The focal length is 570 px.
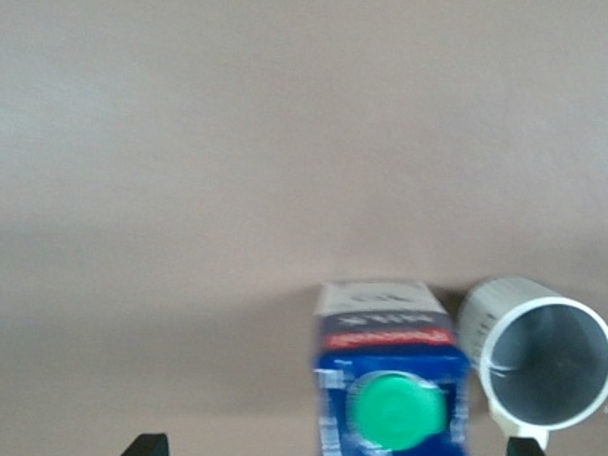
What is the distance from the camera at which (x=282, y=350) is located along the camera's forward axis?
1.424 feet

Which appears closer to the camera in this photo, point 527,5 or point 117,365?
point 527,5

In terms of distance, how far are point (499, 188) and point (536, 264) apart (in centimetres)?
6.5

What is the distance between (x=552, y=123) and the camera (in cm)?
40.3

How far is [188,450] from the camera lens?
17.59 inches

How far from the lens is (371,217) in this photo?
0.42 meters

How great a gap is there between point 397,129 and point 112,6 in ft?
0.71

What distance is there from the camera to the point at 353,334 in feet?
0.87

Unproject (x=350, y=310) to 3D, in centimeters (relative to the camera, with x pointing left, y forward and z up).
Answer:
(-2.7, 32.5, -4.7)

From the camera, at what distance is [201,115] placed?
424 mm

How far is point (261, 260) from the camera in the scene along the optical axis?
429 mm

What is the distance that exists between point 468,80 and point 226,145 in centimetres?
18.1

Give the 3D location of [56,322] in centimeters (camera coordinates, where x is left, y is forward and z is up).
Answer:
(18.2, 44.6, -7.1)

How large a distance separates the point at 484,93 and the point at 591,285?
0.543 feet

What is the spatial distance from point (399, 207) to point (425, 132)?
0.06 meters

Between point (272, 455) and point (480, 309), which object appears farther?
point (272, 455)

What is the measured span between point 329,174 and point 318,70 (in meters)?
0.07

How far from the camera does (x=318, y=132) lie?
418 millimetres

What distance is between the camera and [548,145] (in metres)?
0.41

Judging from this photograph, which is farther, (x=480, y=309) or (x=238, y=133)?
(x=238, y=133)

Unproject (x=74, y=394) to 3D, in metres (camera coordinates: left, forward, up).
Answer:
(0.173, 0.450, -0.127)

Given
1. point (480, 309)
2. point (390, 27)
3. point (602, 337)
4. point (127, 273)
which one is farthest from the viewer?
point (127, 273)

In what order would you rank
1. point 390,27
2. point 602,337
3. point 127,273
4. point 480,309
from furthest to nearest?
point 127,273 > point 390,27 > point 480,309 > point 602,337
